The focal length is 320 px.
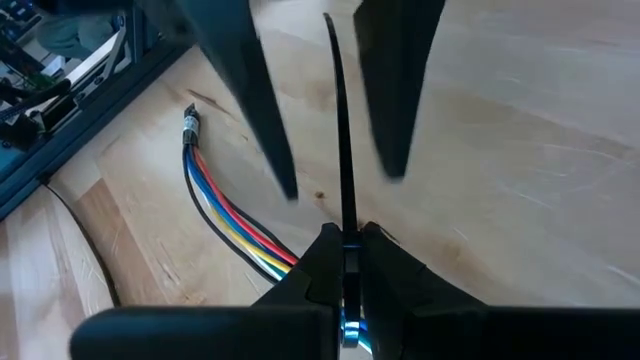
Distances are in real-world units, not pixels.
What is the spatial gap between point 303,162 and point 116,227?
0.135m

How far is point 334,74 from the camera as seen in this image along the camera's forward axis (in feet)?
0.675

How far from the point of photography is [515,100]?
147 mm

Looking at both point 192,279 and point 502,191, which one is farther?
point 192,279

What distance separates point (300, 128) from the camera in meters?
0.193

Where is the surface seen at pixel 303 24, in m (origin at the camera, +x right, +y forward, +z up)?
(-0.015, 0.252, 0.123)

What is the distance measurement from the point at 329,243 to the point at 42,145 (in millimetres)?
303

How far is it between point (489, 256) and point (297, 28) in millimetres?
214

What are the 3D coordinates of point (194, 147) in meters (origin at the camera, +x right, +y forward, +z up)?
(-0.086, 0.218, 0.023)

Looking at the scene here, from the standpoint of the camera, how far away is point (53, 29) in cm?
152.2

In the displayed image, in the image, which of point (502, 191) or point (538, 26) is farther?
point (538, 26)

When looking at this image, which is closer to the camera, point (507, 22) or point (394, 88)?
point (394, 88)

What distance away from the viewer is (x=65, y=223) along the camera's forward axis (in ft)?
0.777

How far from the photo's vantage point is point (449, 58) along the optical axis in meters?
0.176

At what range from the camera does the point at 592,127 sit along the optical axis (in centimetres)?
12.8

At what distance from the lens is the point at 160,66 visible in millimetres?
295

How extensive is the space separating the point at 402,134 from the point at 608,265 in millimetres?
79

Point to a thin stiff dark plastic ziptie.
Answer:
[344,150]
